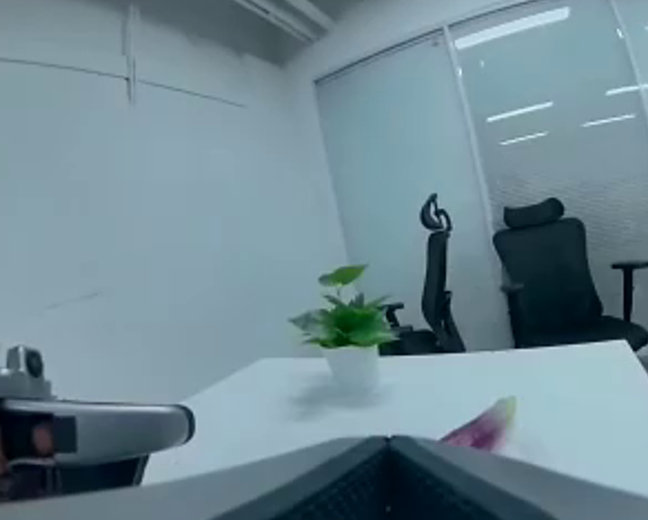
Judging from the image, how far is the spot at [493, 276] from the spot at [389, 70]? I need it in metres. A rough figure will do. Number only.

1.73

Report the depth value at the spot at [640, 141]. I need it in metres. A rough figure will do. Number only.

1.38

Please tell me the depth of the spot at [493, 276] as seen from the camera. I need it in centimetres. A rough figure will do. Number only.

203

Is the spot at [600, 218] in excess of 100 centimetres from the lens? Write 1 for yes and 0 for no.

1

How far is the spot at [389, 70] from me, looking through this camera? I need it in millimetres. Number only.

2359

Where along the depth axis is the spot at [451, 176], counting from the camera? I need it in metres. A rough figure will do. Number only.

2.16

